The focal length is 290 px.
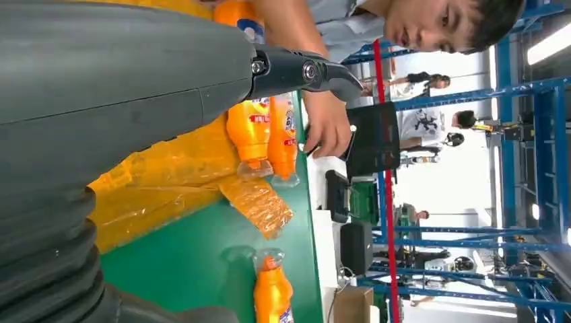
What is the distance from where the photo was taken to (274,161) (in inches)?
23.55
